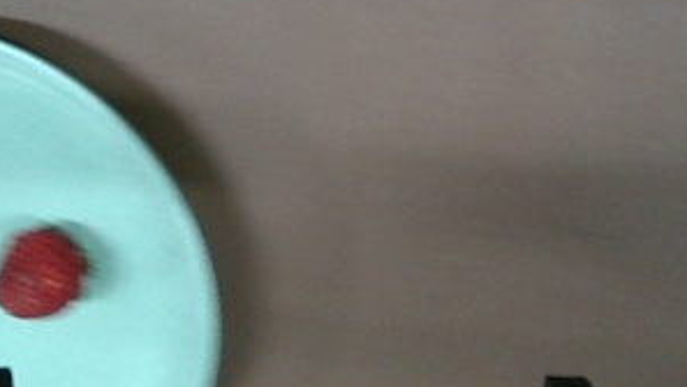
the small red strawberry width estimate: 3.1 cm
